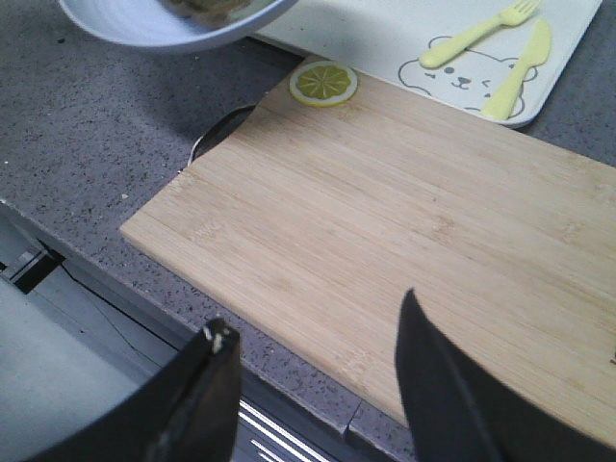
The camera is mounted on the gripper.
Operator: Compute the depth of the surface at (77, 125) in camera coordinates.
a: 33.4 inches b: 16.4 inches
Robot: b
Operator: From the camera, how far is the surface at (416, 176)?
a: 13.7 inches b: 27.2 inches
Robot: a
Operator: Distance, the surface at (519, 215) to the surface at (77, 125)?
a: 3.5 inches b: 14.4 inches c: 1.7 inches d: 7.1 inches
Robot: b
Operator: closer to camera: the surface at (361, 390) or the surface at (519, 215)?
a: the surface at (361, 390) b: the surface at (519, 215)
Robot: a
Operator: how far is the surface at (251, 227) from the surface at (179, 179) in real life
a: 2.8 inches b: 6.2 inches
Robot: a
